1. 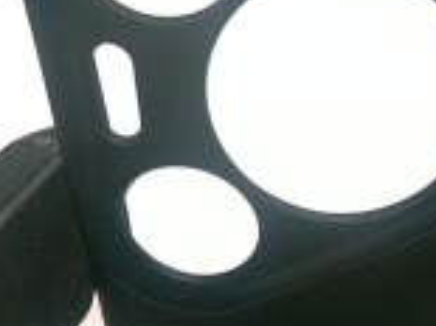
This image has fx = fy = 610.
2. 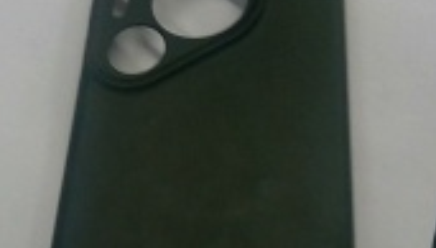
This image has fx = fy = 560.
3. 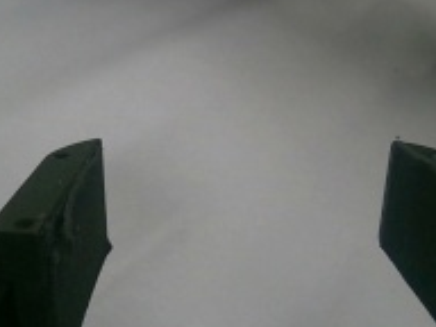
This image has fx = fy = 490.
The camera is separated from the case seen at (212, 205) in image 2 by 0.145 meters.
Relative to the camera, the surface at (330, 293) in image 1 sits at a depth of 0.081 meters.
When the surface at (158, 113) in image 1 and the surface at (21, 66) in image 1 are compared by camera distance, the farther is the surface at (21, 66) in image 1.
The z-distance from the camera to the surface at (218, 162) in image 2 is 0.150 meters.
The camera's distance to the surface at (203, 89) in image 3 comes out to 0.210 meters.
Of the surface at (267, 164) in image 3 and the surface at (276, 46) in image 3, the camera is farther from the surface at (276, 46) in image 3.
